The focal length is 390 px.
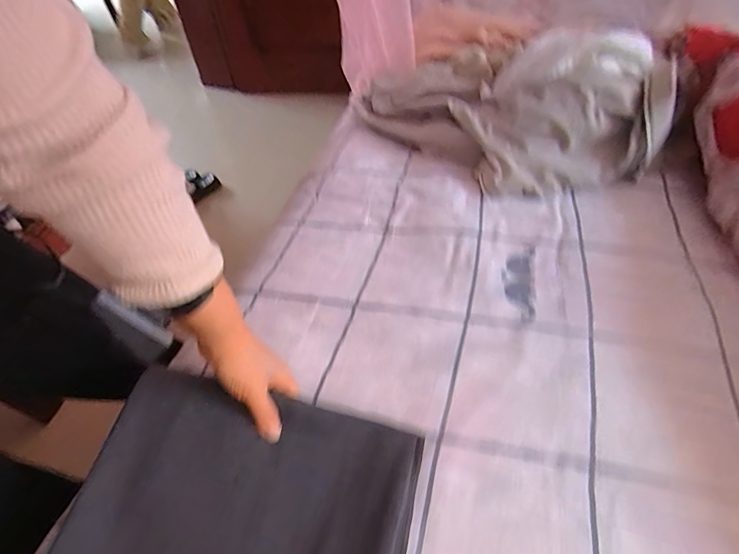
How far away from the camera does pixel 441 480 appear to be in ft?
1.260

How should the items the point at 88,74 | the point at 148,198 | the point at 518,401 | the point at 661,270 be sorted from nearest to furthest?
1. the point at 88,74
2. the point at 148,198
3. the point at 518,401
4. the point at 661,270

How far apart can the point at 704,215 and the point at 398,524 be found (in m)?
0.648

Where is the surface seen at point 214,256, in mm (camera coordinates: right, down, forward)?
(-133, -17, 336)

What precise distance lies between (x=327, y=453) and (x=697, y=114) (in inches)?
30.68

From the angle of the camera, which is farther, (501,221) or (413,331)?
(501,221)

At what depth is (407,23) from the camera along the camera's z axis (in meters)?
0.742

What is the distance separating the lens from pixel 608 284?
53.7 centimetres

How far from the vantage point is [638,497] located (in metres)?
0.367

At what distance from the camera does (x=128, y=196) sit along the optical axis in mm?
271

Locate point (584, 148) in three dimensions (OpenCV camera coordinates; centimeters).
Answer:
(33.6, -20.1, 61.3)

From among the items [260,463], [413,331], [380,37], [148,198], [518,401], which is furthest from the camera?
[380,37]

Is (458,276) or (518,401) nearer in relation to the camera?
(518,401)

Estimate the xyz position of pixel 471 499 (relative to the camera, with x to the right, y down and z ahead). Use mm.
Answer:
(97, 211, 373)

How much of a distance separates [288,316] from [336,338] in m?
0.079

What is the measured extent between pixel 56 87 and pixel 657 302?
0.634 metres

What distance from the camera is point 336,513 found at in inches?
13.46

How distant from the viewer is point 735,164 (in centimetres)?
59.0

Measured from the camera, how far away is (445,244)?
0.585 meters

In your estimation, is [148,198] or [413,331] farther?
[413,331]

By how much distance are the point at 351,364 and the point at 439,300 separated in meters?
0.143

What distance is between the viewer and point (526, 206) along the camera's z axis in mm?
627

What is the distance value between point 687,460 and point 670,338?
14.9 cm
